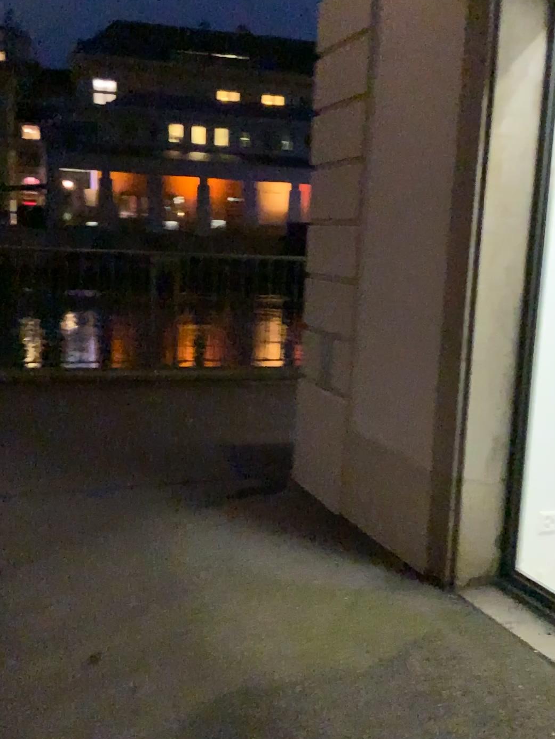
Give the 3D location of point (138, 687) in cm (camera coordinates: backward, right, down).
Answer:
(-253, -41, 94)

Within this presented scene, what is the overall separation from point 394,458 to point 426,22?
175 cm

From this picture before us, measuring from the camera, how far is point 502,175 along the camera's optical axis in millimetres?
3006

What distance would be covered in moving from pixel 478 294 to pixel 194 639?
1538 mm

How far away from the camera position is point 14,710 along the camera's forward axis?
7.93 ft

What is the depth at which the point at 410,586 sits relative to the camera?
324 centimetres

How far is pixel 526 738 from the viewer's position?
2.26 metres

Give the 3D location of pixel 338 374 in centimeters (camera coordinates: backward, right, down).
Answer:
(-402, 29, 2)

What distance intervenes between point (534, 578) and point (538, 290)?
1.16m

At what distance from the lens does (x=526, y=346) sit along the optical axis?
319 cm

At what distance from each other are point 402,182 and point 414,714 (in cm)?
205

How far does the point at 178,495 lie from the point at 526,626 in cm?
197

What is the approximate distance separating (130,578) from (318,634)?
0.83 metres

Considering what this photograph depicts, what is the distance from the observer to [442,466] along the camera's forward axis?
3.21m

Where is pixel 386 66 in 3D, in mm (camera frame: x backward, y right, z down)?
(-3596, 463, -1283)

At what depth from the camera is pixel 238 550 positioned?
11.7 feet

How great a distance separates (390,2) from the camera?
360cm

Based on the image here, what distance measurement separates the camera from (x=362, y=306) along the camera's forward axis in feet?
12.8
